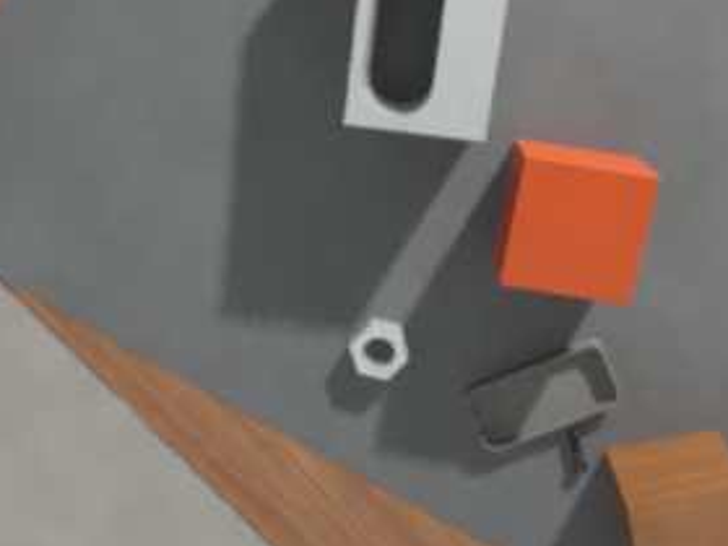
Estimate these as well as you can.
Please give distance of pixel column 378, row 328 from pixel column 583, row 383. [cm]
Approximately 10.7cm.
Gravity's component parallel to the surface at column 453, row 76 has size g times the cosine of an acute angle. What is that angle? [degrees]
Approximately 90 deg.
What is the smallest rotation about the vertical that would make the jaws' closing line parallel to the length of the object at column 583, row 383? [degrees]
Approximately 25 deg.
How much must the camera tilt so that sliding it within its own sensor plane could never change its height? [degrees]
Approximately 15 deg.
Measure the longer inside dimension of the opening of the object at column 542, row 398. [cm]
Approximately 6.9cm.
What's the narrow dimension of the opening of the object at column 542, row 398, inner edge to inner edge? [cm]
Approximately 3.2cm.
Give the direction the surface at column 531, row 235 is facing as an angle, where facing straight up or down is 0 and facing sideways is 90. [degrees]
Approximately 0 deg.
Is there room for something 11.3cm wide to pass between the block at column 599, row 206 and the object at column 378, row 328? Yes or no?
No.
